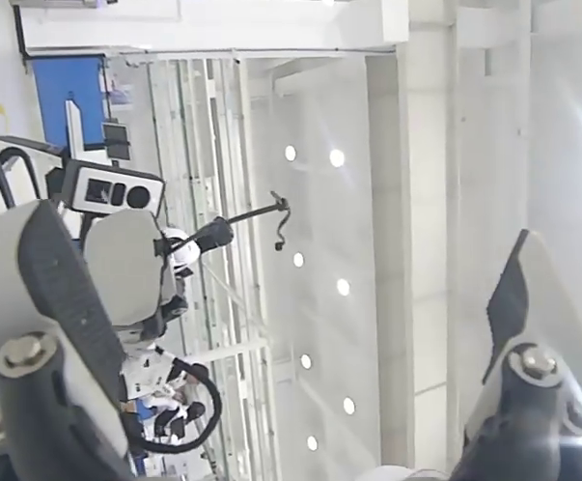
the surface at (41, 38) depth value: 4.15 m
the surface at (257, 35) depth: 4.31 m
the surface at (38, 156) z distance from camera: 2.14 m
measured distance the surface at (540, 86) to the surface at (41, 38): 4.43 m
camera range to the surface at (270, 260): 6.42 m
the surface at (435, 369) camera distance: 5.00 m
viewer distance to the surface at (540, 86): 3.59 m
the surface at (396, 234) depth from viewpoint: 4.92 m
